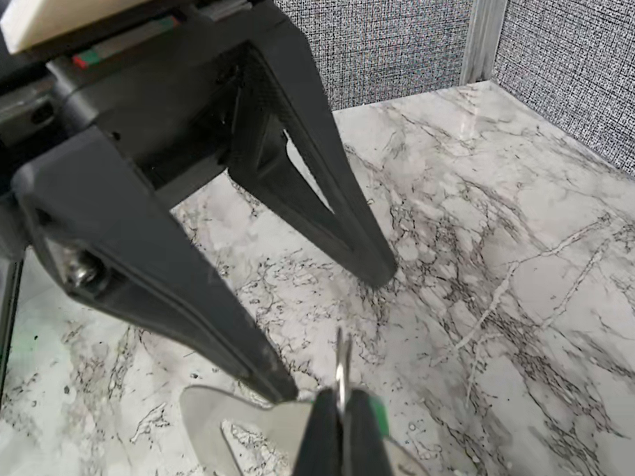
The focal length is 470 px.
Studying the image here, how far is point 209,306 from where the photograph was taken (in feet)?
0.417

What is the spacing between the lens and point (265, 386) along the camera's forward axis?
0.137m

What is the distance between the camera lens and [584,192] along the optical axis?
0.566 metres

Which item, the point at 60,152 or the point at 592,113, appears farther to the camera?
the point at 592,113

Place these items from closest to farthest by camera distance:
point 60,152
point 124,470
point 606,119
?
point 60,152
point 124,470
point 606,119

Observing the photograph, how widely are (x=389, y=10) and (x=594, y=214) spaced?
422 millimetres

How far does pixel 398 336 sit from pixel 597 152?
1.505 feet

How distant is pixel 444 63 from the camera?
32.13 inches

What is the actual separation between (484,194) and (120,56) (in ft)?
1.683

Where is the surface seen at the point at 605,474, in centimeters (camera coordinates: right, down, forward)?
(20.5, 15.3, 35.2)

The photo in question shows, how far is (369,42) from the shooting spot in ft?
2.424

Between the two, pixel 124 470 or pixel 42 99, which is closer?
pixel 42 99

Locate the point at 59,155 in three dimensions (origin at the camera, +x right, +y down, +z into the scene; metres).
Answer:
(-0.059, -0.018, 0.110)

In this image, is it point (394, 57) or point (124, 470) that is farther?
point (394, 57)

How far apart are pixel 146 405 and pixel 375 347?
7.26 inches

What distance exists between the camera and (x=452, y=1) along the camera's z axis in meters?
0.742

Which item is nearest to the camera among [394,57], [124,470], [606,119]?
[124,470]

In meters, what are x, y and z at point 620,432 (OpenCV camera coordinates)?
(0.230, 0.135, 0.371)

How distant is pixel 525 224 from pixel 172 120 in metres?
0.480

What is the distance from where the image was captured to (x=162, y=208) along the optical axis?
119mm

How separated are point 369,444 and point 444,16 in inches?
31.75

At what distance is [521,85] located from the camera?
76.1 centimetres

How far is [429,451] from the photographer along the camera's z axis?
36.5 cm
